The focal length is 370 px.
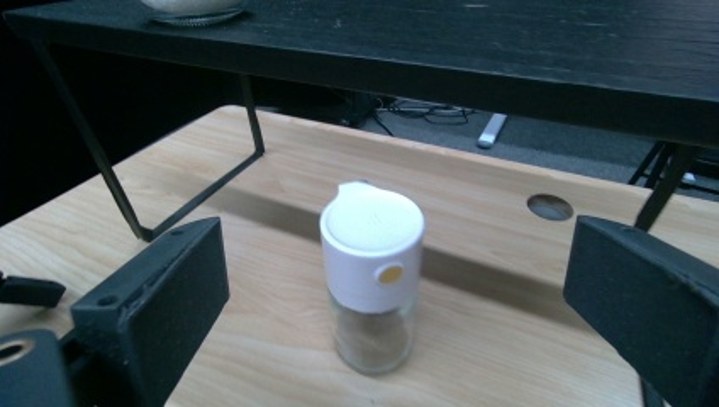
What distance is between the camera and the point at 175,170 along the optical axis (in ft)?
1.52

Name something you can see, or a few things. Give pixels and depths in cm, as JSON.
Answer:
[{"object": "small shaker jar", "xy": [370, 275], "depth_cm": 18.5}]

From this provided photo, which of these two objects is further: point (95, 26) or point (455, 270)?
point (455, 270)

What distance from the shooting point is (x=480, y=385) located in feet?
0.80

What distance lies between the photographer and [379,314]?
0.21m

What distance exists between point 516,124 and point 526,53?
1.96m

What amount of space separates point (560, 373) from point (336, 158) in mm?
336

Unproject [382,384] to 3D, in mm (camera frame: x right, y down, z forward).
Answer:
(16, 121, 246)

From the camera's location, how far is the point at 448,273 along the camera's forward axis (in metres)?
0.33

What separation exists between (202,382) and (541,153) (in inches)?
69.22

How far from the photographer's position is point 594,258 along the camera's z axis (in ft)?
0.27

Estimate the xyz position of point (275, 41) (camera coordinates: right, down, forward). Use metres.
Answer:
(-0.042, -0.081, 0.185)

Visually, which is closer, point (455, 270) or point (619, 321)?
point (619, 321)

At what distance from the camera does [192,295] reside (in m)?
0.07

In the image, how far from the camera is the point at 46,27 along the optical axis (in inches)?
9.97

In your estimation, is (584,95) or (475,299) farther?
(475,299)

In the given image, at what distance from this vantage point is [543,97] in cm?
13.8

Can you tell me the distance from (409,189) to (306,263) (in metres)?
0.16
